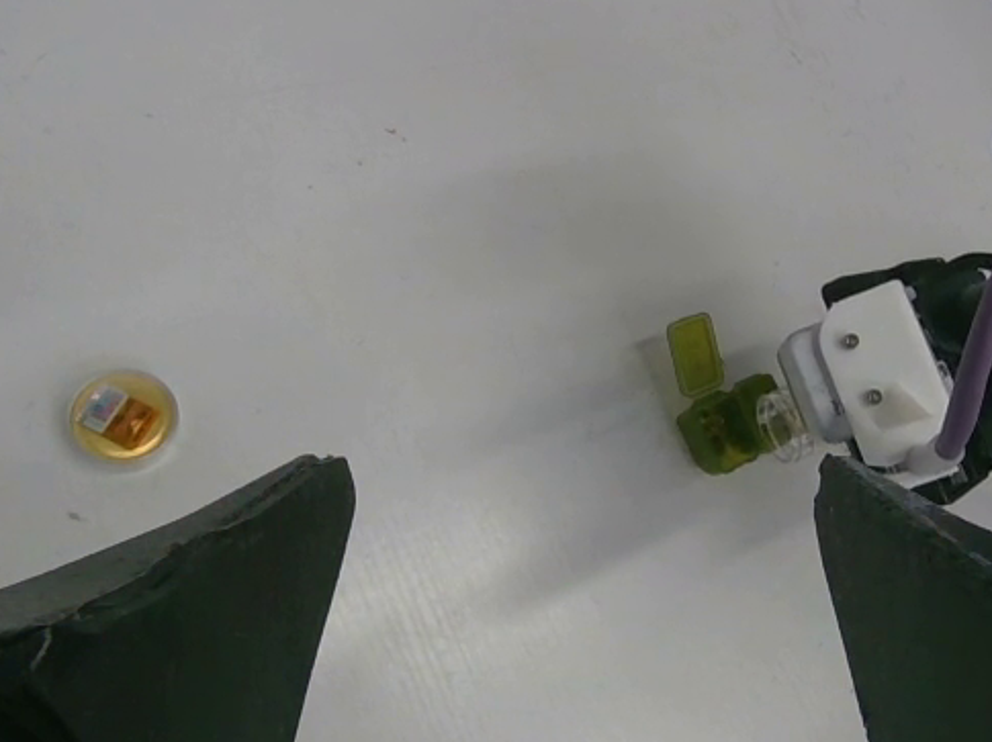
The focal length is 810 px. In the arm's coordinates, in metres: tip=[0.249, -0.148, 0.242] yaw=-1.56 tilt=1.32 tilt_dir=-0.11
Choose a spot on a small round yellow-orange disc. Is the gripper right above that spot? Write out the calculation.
Small round yellow-orange disc: at (123, 411)
Where the gripper would land: (367, 612)
Offset right in the image ≈ -0.105 m
Offset up in the image ≈ 0.069 m
Image right, in the arm's axes = (cos(yaw), sin(yaw)) = (cos(-1.56), sin(-1.56)) = (0.011, -1.000)
Image up, in the arm's axes = (-sin(yaw), cos(yaw)) = (1.000, 0.011)
Move = offset right × image right + offset up × image up = -0.105 × (0.011, -1.000) + 0.069 × (1.000, 0.011) = (0.068, 0.106) m
Goal = tip + move = (0.249, -0.148) + (0.068, 0.106) = (0.317, -0.042) m
Distance to move = √(0.068² + 0.106²) = 0.126 m
Lined up (within 0.02 m)? 0.126 ≥ 0.02, so no
